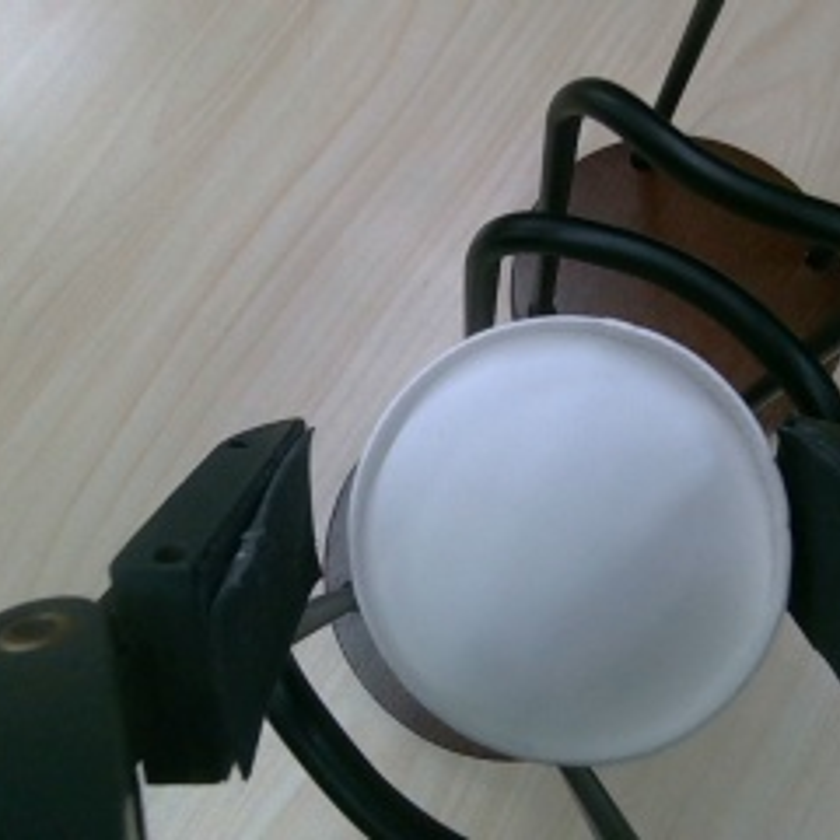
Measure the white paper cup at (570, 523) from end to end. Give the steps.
Real size ≈ 4.8 cm
Endpoints: (570, 320), (570, 764)
Apparent size = 764 - 320 = 444 px
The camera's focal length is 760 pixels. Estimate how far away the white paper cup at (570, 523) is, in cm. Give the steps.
Distance = focal length · real size / apparent size = 760 · 4.8 / 444 = 8.2 cm
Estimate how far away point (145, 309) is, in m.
0.25
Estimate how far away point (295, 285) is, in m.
0.25
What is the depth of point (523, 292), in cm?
23.6
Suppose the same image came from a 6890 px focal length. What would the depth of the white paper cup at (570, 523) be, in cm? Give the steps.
Distance = focal length · real size / apparent size = 6890 · 4.8 / 444 = 74.5 cm
